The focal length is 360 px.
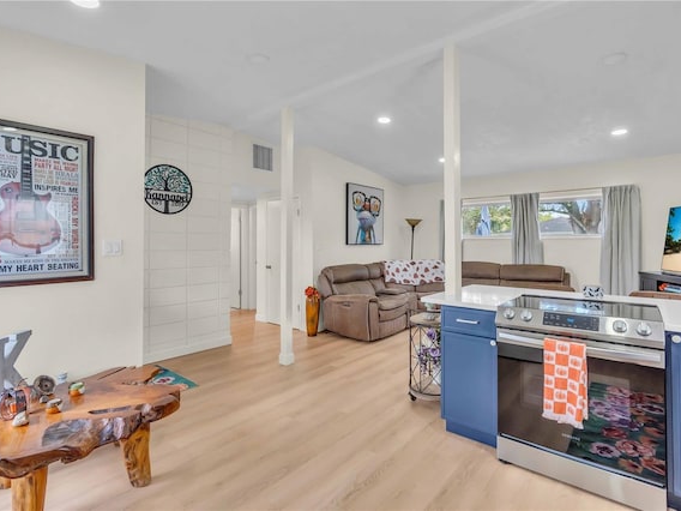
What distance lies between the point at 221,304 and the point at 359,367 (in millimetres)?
1931

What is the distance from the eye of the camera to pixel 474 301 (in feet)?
7.51

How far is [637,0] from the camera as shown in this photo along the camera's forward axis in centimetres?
204

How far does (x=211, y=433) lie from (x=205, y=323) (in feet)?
6.91

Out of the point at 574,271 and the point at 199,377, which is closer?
the point at 199,377

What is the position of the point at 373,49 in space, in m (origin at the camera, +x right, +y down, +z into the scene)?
(0.25, -1.55, 2.70)

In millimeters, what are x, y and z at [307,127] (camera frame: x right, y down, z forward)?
(-392, -1547, 4393)

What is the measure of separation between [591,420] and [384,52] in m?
2.72

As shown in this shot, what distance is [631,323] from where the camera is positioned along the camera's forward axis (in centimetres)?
163

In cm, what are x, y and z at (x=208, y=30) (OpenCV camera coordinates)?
(-89, -151, 247)

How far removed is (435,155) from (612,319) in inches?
155

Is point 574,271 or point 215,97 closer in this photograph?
point 215,97

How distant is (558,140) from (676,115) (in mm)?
1079

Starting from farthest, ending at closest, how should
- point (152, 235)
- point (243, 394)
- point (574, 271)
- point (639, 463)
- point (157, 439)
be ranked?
point (574, 271) → point (152, 235) → point (243, 394) → point (157, 439) → point (639, 463)

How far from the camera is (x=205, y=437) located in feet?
7.75

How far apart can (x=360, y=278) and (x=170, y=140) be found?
10.2 feet

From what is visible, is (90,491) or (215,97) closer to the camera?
(90,491)

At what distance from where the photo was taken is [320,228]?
17.1 ft

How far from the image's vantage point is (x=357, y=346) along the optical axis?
174 inches

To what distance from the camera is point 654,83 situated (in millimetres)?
2867

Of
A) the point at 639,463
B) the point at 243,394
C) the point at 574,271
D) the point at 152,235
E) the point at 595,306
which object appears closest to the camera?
the point at 639,463

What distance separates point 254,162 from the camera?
16.2 feet

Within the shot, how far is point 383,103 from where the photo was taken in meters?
3.64
